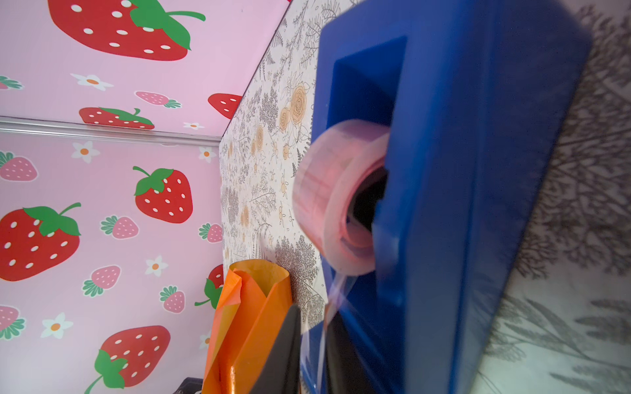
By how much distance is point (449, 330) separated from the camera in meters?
0.08

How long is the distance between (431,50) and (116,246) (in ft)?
3.05

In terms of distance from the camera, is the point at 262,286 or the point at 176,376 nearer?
the point at 262,286

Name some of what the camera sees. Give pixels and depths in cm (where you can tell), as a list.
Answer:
- blue tape dispenser (461, 171)
- clear tape strip (336, 290)
- roll (334, 198): 5.9 cm

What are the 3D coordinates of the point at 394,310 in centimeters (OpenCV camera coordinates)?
(2.3, 3.1, 6.6)

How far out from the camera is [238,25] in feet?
1.08

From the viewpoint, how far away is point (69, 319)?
630 millimetres

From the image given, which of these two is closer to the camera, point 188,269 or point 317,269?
point 317,269

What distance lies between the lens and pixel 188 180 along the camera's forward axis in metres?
0.80

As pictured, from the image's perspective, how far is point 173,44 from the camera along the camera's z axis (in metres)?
0.37

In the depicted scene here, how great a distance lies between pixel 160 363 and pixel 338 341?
96.3 cm

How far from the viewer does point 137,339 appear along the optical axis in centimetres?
70.6

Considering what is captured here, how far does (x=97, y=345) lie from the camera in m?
0.66

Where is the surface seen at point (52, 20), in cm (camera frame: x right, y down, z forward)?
(-38.4, -24.1, 31.0)

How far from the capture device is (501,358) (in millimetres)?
95

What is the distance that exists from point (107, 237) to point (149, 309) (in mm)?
254

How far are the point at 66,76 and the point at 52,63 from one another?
0.04 metres
